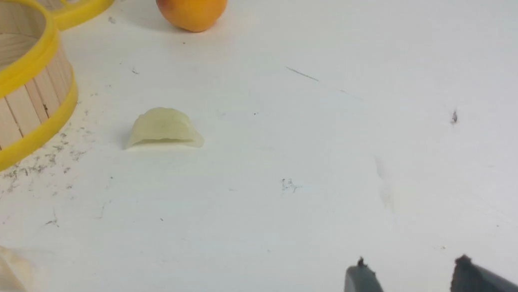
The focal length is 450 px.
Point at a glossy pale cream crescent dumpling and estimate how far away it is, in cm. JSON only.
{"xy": [162, 126], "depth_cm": 34.8}
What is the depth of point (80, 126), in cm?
38.4
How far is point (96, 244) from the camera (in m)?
0.29
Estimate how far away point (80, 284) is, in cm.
26.8
